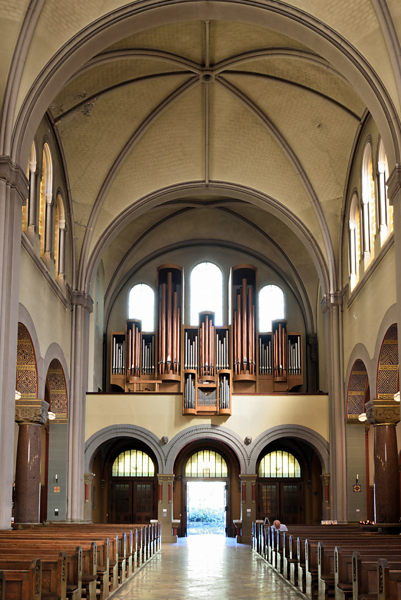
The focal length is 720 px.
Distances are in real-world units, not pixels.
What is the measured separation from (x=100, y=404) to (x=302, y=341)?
8.44m

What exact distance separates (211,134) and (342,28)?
7.55 meters

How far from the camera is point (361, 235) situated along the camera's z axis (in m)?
18.5

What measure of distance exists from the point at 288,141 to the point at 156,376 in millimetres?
9819

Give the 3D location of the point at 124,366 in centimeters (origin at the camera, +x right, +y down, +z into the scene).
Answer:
(-277, 243, 2613)

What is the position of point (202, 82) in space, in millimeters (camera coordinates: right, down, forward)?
(50, -5762, 19137)

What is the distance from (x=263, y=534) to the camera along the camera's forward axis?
1756 cm

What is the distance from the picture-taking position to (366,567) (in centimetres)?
702

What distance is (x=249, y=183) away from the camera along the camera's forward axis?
22.4 m

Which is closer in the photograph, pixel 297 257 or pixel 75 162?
pixel 75 162

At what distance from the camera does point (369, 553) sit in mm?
7718

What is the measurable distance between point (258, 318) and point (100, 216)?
8534 millimetres

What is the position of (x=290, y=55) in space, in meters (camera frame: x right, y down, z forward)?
(2.09, -5.71, 16.85)

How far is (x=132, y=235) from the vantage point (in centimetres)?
2743

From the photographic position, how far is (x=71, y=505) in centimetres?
2015

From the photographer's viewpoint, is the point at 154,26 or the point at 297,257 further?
the point at 297,257

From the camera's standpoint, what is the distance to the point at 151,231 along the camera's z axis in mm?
27615

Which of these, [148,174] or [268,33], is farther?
[148,174]

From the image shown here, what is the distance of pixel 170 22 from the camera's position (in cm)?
1508

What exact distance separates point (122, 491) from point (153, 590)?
53.8 ft

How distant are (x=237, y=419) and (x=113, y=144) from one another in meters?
9.44

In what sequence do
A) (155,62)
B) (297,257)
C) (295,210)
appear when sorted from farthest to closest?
(297,257) > (295,210) > (155,62)

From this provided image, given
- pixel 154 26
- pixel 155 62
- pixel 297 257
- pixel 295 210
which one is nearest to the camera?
pixel 154 26
